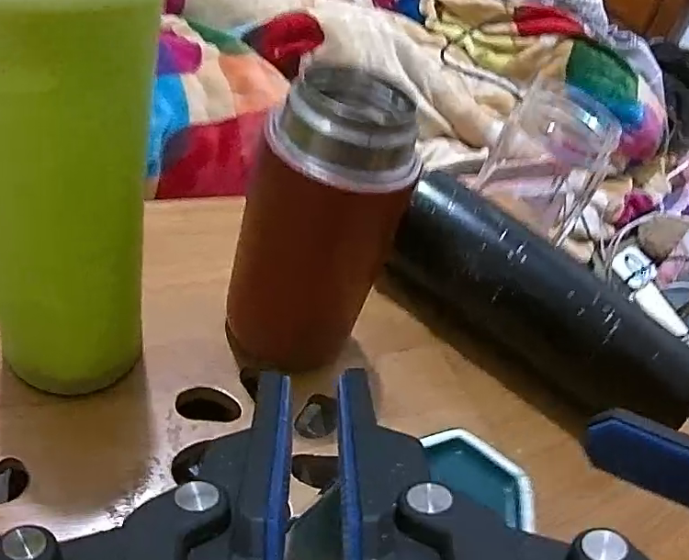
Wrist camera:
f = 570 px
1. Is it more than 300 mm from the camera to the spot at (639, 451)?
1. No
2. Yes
1
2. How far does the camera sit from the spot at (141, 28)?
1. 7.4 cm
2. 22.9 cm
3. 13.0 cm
3
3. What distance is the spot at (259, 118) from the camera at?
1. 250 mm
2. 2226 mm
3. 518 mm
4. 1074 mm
3
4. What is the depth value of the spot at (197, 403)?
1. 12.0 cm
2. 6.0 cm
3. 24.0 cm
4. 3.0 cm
3
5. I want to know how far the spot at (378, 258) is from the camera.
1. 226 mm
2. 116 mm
1
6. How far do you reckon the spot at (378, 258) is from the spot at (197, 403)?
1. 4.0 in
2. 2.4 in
1
